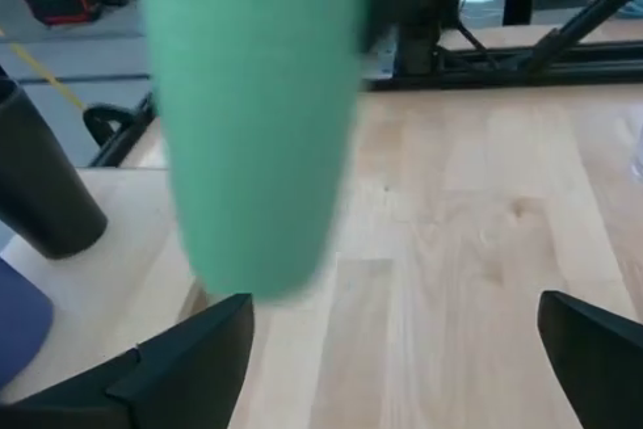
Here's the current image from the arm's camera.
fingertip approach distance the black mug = 19 centimeters
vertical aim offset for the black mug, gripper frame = 1 centimeter up
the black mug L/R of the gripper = left
